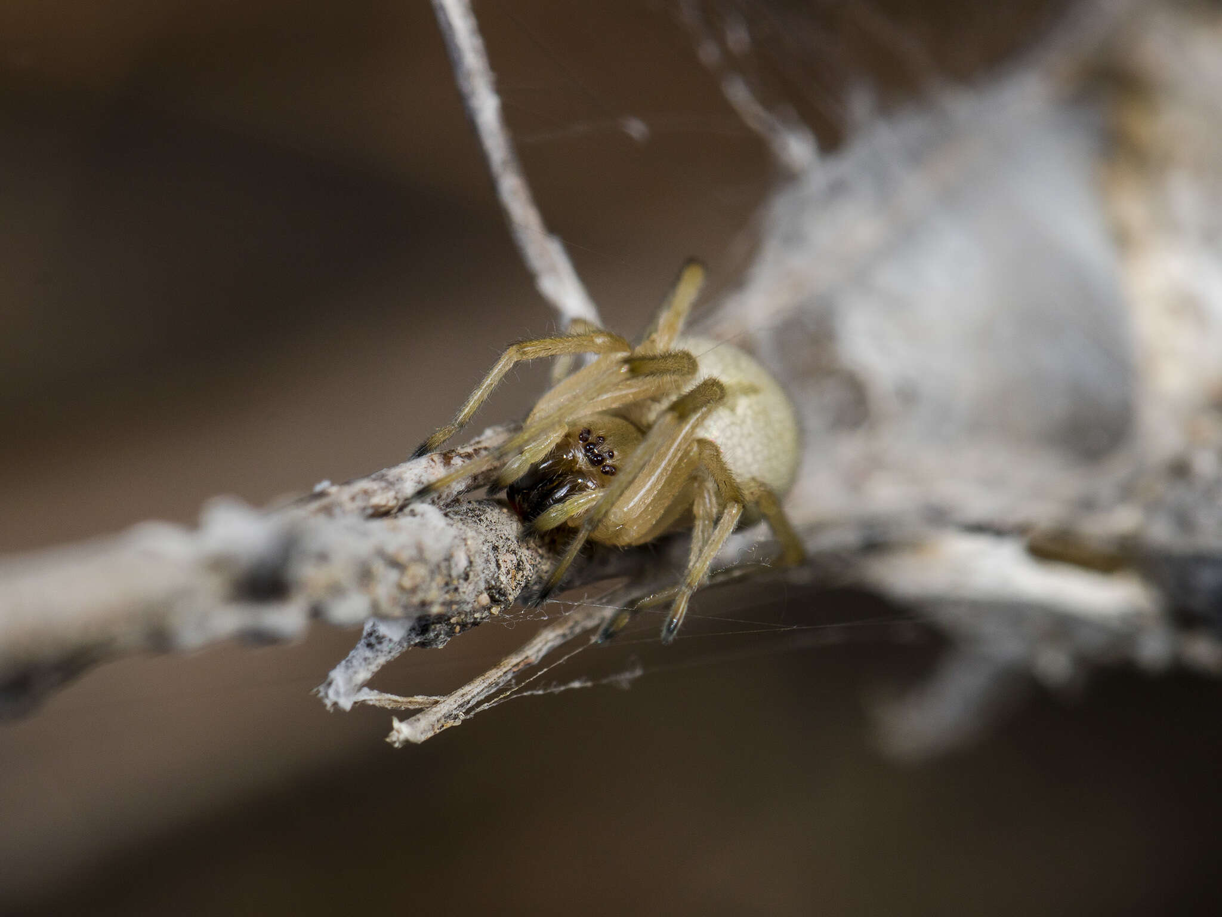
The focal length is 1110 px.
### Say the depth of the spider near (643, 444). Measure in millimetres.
35 mm

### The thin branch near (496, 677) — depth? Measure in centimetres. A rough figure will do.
3 cm

